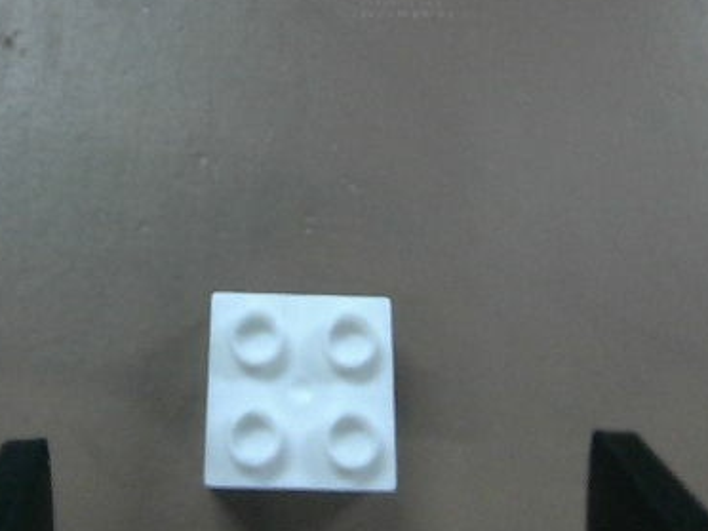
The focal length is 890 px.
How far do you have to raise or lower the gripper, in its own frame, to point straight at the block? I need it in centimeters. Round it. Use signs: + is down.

-2

